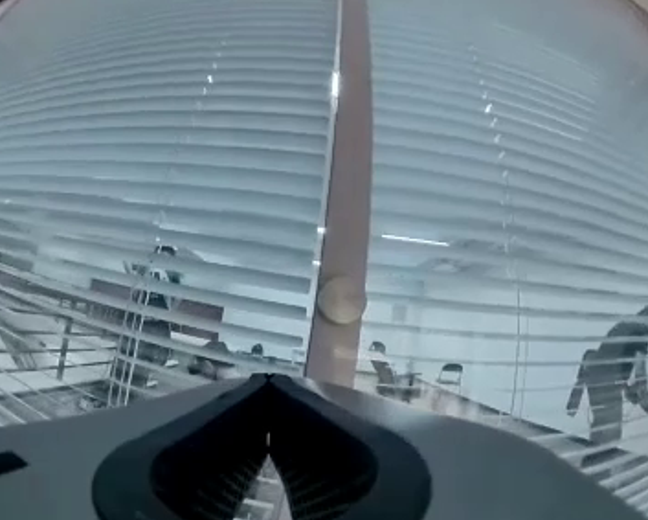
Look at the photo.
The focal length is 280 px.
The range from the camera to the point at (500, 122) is 250 millimeters.
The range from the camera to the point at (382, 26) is 276 millimeters.
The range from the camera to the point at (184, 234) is 215 millimeters.
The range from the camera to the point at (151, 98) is 247 millimeters.
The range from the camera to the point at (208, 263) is 210 millimeters.
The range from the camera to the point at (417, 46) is 271 millimeters.
